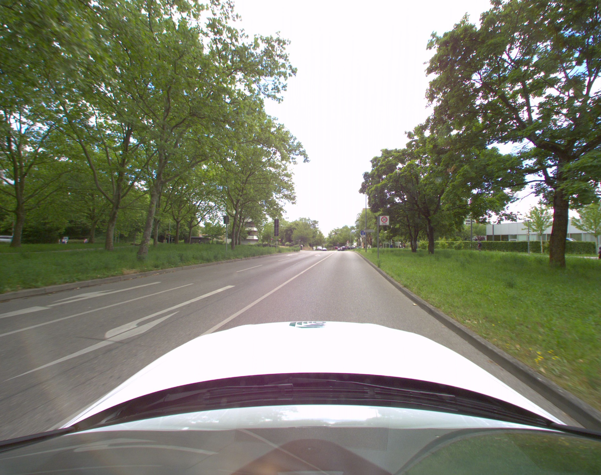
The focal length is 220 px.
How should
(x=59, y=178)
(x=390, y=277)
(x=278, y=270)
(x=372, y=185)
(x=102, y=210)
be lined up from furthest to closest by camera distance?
1. (x=102, y=210)
2. (x=59, y=178)
3. (x=372, y=185)
4. (x=278, y=270)
5. (x=390, y=277)

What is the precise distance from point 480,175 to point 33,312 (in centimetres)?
1469

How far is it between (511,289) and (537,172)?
29.1 feet

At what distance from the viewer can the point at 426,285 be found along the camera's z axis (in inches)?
254

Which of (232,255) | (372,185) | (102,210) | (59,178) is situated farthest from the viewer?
(102,210)

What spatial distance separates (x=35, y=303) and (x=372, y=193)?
1762 cm

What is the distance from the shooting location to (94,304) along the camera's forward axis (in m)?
5.23

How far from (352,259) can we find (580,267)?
11.3 metres

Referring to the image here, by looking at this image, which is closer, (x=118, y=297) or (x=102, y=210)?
(x=118, y=297)

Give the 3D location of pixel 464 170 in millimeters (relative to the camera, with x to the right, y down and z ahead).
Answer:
(6108, -2467, 8598)

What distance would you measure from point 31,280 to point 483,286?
40.6ft

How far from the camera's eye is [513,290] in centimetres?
542

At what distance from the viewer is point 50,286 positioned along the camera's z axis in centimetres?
644

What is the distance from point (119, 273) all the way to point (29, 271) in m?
2.27

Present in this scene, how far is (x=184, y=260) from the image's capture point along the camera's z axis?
1202 cm

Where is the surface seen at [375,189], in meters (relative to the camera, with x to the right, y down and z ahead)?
(5.39, -3.50, 17.21)

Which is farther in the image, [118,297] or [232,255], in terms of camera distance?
[232,255]

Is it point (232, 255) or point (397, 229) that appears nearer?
point (232, 255)

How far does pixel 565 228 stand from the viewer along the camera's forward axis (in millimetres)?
8937

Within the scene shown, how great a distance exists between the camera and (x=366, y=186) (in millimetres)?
20937

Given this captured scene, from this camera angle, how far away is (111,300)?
5.63 metres

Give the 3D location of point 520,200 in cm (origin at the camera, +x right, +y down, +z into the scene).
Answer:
(695, -112, 724)

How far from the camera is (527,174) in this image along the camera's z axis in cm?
1120
